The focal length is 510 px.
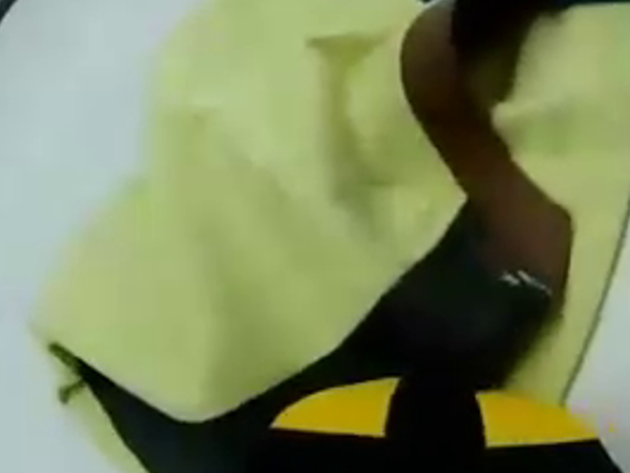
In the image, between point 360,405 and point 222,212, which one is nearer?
point 360,405

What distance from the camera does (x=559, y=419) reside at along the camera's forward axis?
0.287 feet

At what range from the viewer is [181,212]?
0.171m

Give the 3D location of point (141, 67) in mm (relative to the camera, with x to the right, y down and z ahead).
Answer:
(-117, -104, 304)

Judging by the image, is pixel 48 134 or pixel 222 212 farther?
pixel 48 134

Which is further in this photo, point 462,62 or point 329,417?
point 462,62

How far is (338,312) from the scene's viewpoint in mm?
146

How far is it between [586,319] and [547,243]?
0.024 meters

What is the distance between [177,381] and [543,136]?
13.4 cm

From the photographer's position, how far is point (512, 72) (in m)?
0.155

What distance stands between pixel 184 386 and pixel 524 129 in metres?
0.130

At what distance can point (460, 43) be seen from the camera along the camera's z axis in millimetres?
152

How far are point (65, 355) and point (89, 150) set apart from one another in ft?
0.469

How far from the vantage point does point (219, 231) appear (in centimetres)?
16.0

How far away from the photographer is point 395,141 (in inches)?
6.23

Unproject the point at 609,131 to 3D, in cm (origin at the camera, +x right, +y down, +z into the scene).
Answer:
(8.8, -3.0, 13.0)

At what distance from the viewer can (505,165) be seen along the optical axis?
0.142 metres
